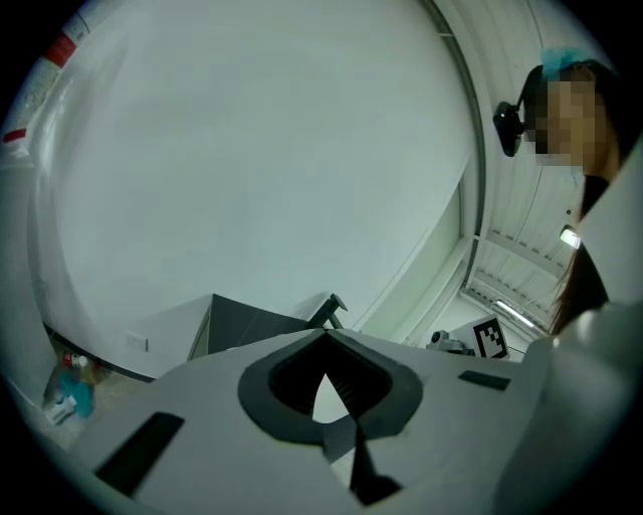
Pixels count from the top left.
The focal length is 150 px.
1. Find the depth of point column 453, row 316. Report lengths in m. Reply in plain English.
In camera coordinates, point column 453, row 316 has a depth of 3.555m.
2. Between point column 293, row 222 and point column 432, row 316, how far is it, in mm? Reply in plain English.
A straight line from point column 432, row 316 to point column 293, row 222 would be 3483mm long.
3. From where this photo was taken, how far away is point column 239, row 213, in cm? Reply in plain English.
Point column 239, row 213 has a depth from the camera of 34.3cm.
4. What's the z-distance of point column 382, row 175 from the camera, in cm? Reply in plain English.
Point column 382, row 175 has a depth from the camera of 49.5cm.
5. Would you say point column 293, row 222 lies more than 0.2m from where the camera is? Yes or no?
Yes.
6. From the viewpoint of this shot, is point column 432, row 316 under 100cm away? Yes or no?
No.
